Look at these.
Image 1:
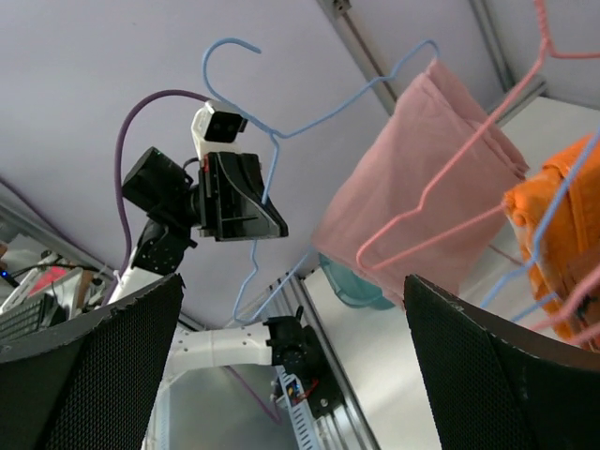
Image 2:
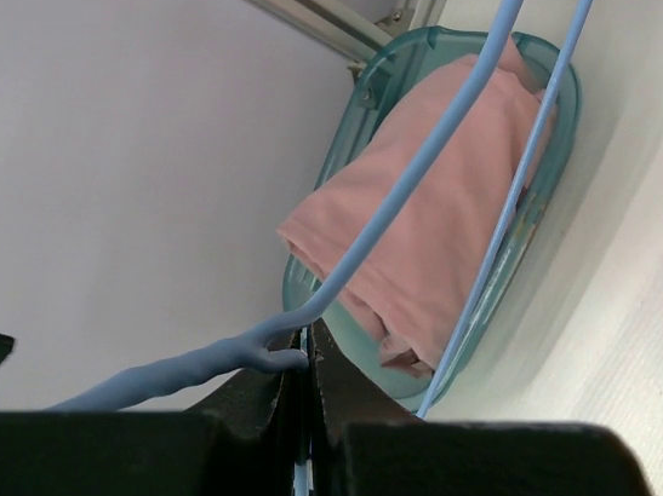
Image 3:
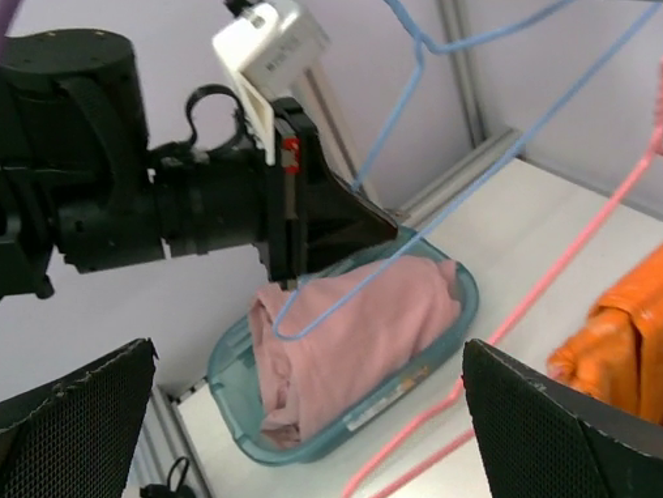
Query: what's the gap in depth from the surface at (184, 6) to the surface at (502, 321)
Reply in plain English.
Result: Subtracting the depth of the surface at (184, 6) from that of the surface at (502, 321) gives 9.3 centimeters.
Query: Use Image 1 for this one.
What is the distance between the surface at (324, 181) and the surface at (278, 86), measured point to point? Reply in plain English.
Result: The distance from the surface at (324, 181) to the surface at (278, 86) is 24.9 centimeters.
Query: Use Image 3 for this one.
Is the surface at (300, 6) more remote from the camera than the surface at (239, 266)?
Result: no
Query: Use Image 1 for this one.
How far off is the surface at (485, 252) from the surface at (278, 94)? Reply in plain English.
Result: Going straight from the surface at (278, 94) to the surface at (485, 252) covers 51.1 centimeters.
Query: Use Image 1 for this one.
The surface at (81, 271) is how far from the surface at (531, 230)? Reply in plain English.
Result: The Euclidean distance from the surface at (531, 230) to the surface at (81, 271) measures 84.9 centimeters.
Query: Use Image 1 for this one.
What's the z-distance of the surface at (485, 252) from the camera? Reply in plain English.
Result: The camera's distance to the surface at (485, 252) comes out to 68.3 centimeters.
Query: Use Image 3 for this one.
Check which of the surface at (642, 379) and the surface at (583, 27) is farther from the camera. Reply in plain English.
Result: Between the surface at (642, 379) and the surface at (583, 27), the object deeper in the scene is the surface at (583, 27).
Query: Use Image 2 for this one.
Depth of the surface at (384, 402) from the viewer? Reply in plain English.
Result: Relative to the camera, the surface at (384, 402) sits at a depth of 8.2 centimeters.
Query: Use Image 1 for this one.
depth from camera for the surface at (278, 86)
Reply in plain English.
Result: The photo places the surface at (278, 86) at a depth of 75.0 centimeters.
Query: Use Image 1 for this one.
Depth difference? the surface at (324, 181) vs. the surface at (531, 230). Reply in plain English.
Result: Relative to the surface at (531, 230), the surface at (324, 181) is further back by 55.8 centimeters.
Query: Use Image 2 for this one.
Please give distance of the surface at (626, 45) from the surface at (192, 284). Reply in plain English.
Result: Measured point to point, the surface at (626, 45) and the surface at (192, 284) are 52.7 centimeters apart.
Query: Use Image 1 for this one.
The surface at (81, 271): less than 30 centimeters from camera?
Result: no
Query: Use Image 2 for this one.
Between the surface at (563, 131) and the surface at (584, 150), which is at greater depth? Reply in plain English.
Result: Between the surface at (563, 131) and the surface at (584, 150), the greater distance from the camera belongs to the surface at (584, 150).
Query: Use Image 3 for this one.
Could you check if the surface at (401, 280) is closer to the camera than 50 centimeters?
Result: no
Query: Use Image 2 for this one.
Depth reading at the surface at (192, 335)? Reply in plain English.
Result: The surface at (192, 335) appears at a camera distance of 64.0 centimeters.
